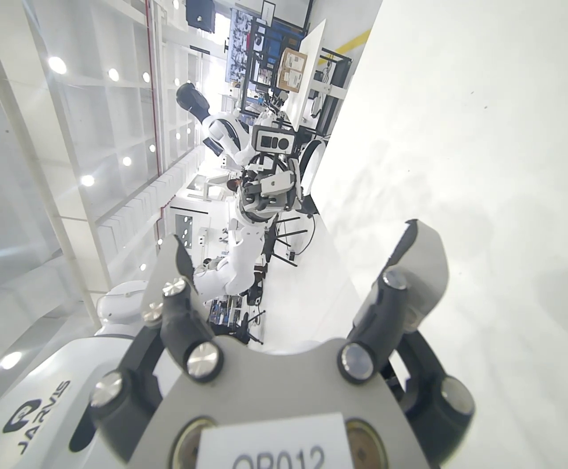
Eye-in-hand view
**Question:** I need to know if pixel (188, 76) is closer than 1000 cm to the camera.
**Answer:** yes

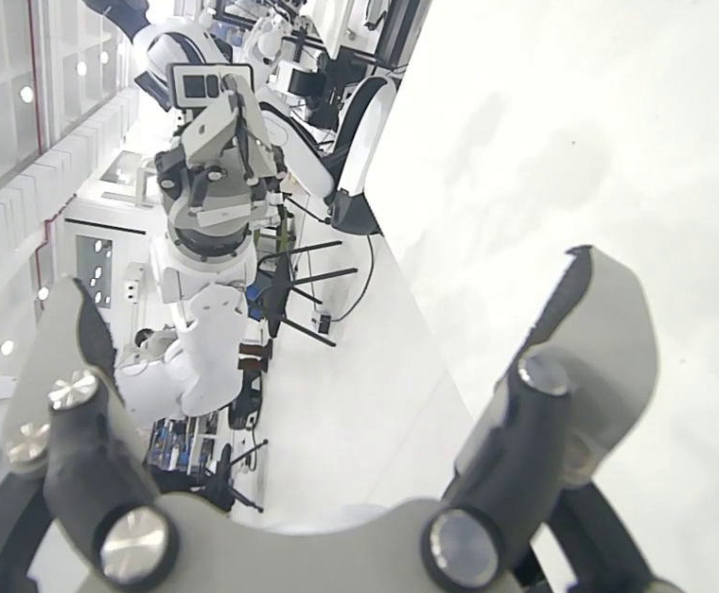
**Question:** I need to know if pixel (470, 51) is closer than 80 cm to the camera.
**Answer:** yes

